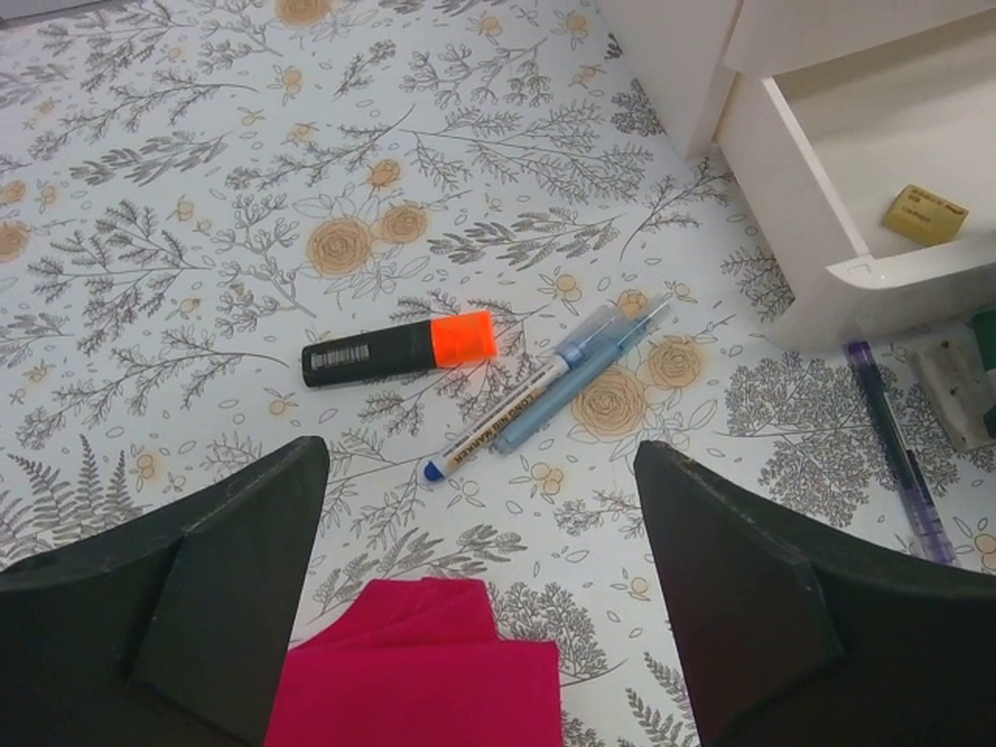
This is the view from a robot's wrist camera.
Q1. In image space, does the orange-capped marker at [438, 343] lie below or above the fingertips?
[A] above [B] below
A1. [A] above

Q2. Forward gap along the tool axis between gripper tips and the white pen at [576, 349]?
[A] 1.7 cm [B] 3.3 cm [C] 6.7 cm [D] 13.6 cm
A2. [D] 13.6 cm

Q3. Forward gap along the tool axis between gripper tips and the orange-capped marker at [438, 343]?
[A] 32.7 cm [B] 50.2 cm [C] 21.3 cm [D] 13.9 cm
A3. [D] 13.9 cm

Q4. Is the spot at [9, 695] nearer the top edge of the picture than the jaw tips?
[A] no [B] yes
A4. [A] no

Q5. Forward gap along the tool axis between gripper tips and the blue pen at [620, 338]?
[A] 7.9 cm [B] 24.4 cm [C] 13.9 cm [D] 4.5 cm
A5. [C] 13.9 cm

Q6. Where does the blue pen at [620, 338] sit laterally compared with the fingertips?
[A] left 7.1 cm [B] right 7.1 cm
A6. [B] right 7.1 cm

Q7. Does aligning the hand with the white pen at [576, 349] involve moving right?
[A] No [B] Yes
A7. [B] Yes

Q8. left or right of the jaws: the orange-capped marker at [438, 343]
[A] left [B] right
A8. [A] left

